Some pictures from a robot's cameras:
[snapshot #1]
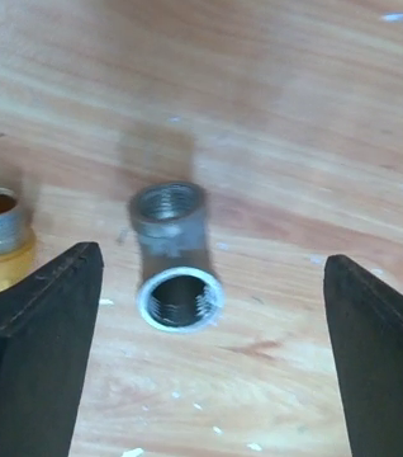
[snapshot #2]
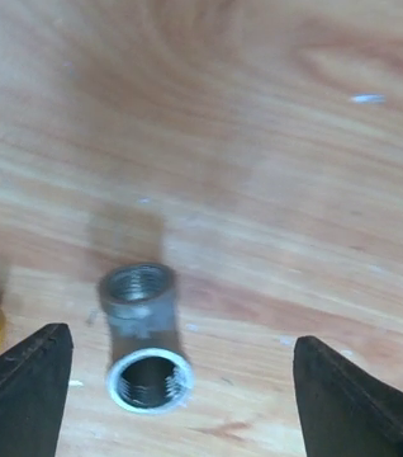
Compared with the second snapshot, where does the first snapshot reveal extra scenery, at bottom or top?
bottom

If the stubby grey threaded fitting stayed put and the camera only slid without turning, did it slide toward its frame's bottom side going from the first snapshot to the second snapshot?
no

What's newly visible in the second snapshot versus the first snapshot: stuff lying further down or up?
up

